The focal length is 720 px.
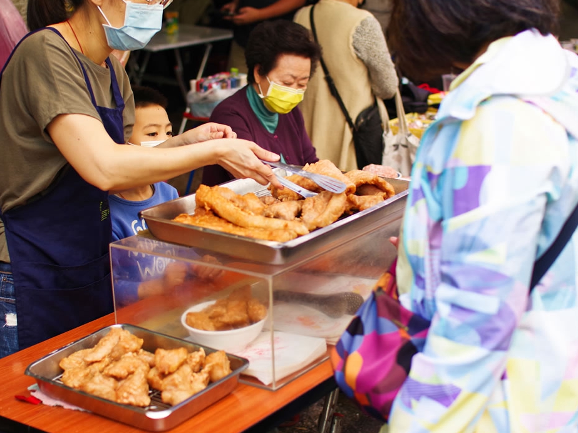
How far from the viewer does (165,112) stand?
3306mm

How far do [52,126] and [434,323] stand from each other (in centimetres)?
126

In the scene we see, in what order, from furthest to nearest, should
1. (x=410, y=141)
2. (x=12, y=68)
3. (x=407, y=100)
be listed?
(x=407, y=100), (x=410, y=141), (x=12, y=68)

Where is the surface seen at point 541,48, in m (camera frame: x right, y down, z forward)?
(0.48, -0.32, 1.38)

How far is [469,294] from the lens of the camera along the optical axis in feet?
4.26

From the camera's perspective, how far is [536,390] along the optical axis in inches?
55.2

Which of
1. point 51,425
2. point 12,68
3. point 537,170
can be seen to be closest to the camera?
point 537,170

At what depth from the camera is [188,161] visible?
6.81 feet

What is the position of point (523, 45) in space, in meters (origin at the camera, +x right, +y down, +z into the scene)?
(0.45, -0.33, 1.38)

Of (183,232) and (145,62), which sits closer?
(183,232)

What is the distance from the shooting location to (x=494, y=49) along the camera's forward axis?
1.40 meters

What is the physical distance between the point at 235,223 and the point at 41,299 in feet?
2.45

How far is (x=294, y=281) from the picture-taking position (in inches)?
76.1

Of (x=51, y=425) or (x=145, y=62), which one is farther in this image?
(x=145, y=62)

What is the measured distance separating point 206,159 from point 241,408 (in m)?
0.73

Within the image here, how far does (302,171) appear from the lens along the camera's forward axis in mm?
2276

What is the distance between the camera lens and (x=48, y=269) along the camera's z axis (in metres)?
2.29

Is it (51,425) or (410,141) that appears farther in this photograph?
(410,141)

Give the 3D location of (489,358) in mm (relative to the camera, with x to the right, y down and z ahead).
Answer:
(363, 257, 1316)

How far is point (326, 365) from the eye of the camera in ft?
6.67

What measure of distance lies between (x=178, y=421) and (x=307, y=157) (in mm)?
2365

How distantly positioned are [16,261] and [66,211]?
22 centimetres

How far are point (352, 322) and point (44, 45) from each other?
4.10 ft
